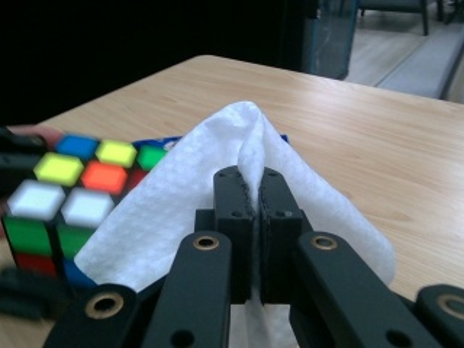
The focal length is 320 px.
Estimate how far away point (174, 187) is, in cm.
10.6
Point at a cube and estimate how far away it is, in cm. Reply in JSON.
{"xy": [76, 196], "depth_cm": 12.3}
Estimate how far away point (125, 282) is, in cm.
8.8
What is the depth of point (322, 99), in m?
0.445
